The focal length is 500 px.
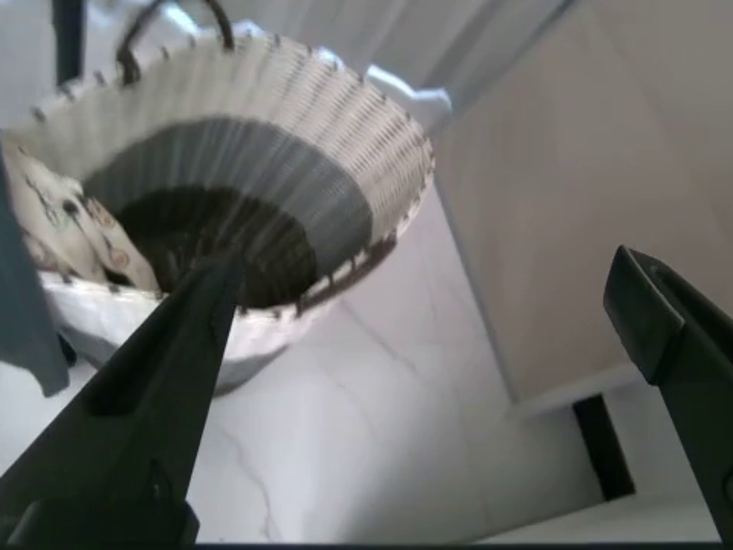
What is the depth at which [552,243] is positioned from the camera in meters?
1.103

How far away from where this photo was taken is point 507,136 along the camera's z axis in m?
1.215

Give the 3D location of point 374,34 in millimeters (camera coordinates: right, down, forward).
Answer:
(23, -616, 1257)

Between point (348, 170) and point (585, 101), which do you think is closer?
point (348, 170)

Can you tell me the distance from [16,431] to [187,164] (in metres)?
0.438

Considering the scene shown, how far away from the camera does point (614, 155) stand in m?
0.993

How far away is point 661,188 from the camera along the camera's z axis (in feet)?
3.021

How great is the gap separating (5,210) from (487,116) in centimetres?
115.1

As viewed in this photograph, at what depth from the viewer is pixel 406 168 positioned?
28.40 inches

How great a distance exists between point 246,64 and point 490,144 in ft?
2.608

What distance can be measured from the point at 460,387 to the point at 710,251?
0.561 m

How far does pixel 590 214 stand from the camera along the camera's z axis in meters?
1.032

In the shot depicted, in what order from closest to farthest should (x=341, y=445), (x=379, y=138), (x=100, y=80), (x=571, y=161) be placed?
(x=100, y=80) → (x=379, y=138) → (x=341, y=445) → (x=571, y=161)

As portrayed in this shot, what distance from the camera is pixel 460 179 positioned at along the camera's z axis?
1.340 meters

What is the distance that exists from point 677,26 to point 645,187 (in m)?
0.305

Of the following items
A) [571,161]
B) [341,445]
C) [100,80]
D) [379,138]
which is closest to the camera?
[100,80]

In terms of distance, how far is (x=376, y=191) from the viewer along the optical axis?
2.519 ft

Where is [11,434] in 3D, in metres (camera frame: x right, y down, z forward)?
(-0.482, 0.217, 0.685)

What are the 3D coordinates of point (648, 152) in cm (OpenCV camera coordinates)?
(55.8, -24.3, 94.2)

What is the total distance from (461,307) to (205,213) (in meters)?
0.654

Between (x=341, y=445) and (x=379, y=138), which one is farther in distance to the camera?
(x=341, y=445)

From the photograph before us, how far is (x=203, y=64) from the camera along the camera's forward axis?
0.575 metres

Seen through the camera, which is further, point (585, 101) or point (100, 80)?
point (585, 101)
